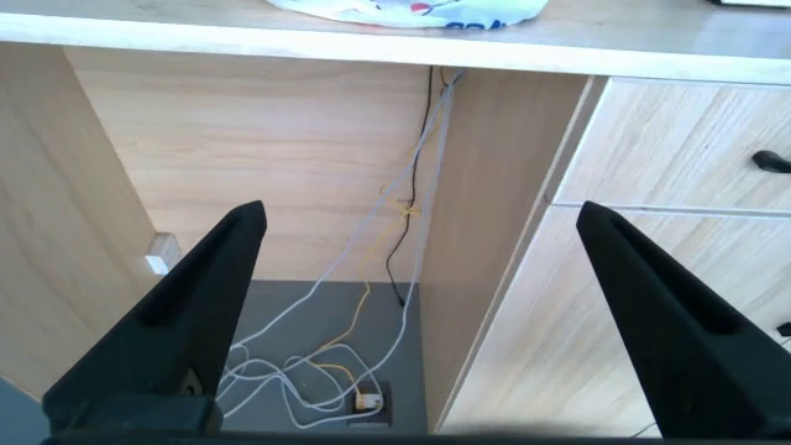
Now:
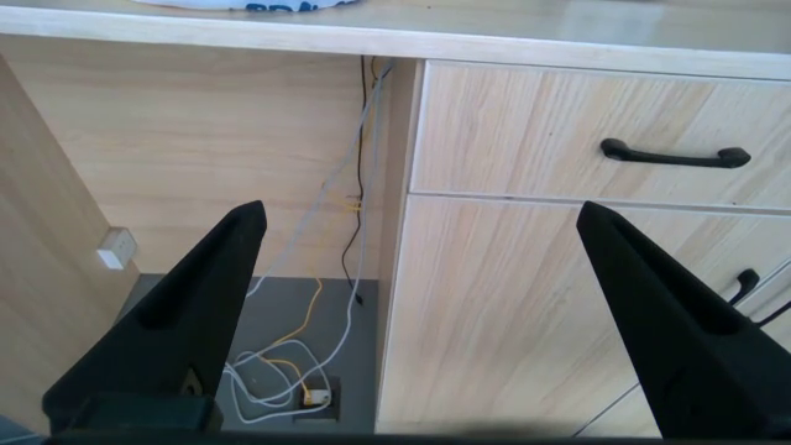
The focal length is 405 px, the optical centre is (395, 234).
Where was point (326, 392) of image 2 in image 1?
[378, 396]
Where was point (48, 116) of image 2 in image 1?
[107, 122]
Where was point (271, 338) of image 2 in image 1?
[319, 342]
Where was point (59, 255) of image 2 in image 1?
[115, 262]
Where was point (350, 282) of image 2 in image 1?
[395, 286]
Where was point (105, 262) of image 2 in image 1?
[152, 268]
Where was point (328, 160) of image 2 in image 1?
[386, 164]
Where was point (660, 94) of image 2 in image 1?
out of view
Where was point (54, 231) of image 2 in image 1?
[111, 238]
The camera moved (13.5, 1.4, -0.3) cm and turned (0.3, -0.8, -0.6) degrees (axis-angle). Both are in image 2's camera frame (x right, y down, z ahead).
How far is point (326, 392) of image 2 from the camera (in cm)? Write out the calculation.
In image 1: (378, 396)
Lens distortion: small
Corrected for the turn = (378, 396) rotated by (-0.3, 0.8, 0.6) degrees = (382, 398)
Shift in x = 382 - 326 = 56 px
Pixels from centre = 382 - 395 = -13 px
Depth = (focal length * move right - pixels from centre * move ahead) / shift = (405 * 13.5 - (-13) * (-0.3)) / 56 = (5467.5 - 3.9) / 56 = 5463.6 / 56 = 97.6 cm
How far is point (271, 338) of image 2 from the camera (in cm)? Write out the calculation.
In image 1: (319, 342)
Lens distortion: small
Corrected for the turn = (319, 342) rotated by (-0.3, 0.8, 0.6) degrees = (324, 343)
Shift in x = 324 - 271 = 53 px
Pixels from centre = 324 - 395 = -71 px
Depth = (focal length * move right - pixels from centre * move ahead) / shift = (405 * 13.5 - (-71) * (-0.3)) / 53 = (5467.5 - 21.3) / 53 = 5446.2 / 53 = 102.8 cm
